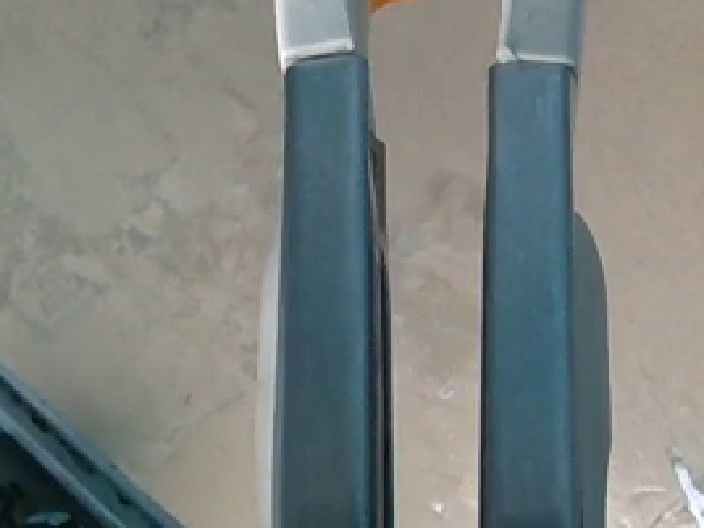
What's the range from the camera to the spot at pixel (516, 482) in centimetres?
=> 7.7
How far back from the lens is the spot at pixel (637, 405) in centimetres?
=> 37.3
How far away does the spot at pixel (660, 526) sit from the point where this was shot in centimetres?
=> 36.6
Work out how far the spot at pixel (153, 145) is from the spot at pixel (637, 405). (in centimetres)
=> 29.4
